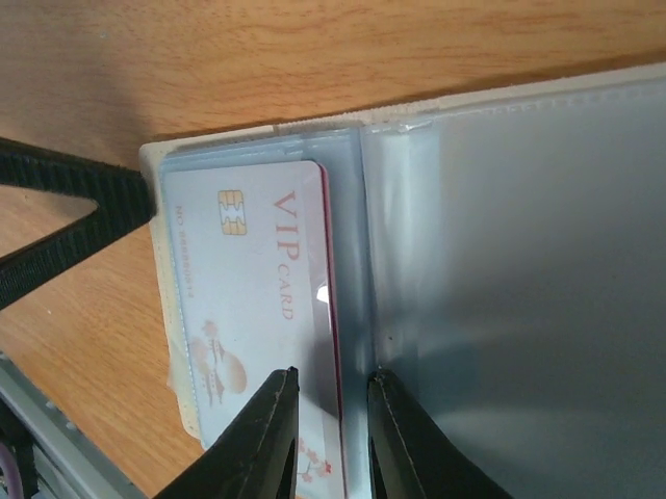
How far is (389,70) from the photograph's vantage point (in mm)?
83

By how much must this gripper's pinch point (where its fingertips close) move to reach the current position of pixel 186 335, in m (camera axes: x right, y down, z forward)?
(-0.046, -0.006, 0.033)

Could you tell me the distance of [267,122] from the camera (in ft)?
0.344

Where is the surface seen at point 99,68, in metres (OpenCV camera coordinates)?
(-0.083, -0.064, 0.145)

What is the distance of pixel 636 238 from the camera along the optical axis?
2.43 inches

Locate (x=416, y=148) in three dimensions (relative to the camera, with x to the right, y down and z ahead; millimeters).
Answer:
(17, -19, 79)

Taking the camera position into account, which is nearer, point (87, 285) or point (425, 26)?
point (425, 26)

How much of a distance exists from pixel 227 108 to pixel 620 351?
4.10 inches

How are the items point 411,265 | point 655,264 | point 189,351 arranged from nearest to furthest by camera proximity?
point 655,264 → point 411,265 → point 189,351

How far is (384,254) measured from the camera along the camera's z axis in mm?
86

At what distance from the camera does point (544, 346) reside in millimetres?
72

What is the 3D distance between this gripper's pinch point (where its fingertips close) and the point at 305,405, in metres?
0.010

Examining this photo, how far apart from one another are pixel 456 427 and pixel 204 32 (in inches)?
4.63

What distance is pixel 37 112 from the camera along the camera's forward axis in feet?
0.591

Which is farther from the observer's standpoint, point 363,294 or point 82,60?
point 82,60

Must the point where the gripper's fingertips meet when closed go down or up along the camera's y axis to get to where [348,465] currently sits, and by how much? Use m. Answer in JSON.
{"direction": "down", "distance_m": 0.019}

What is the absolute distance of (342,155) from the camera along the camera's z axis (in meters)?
0.086

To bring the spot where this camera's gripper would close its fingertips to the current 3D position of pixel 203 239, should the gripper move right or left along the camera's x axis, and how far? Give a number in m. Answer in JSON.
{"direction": "left", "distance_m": 0.036}

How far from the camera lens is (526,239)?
70 millimetres

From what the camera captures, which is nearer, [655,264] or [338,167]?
[655,264]

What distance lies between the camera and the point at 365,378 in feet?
0.303

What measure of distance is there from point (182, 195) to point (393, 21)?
71 millimetres

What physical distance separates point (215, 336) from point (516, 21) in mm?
104

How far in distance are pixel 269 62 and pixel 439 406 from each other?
0.090 metres

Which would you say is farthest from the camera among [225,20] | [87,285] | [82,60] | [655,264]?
[87,285]

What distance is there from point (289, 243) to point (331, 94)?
0.035 meters

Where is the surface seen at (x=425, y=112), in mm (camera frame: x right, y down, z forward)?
(18, -26, 79)
